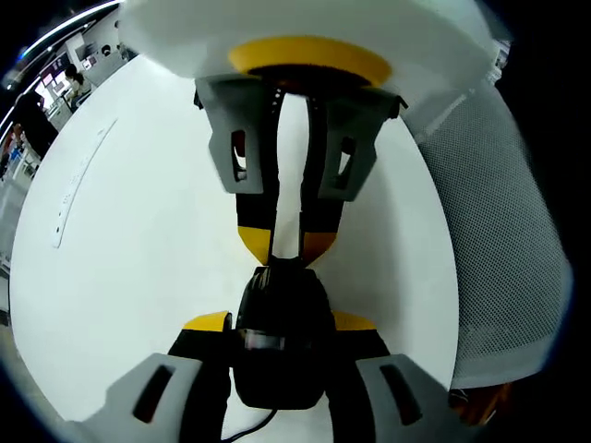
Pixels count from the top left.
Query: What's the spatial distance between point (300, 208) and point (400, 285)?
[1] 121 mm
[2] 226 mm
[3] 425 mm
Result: [1] 121 mm
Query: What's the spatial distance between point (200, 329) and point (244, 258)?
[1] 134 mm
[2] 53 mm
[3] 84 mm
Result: [3] 84 mm
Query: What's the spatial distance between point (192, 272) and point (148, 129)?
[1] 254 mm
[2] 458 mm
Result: [1] 254 mm
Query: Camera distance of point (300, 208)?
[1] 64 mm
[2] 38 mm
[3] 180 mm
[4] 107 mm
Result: [3] 180 mm
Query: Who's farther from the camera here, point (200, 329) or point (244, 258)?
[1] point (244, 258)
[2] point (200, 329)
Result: [1] point (244, 258)
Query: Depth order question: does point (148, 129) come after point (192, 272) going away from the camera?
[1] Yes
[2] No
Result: [1] Yes
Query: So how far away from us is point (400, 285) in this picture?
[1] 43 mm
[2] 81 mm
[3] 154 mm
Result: [3] 154 mm
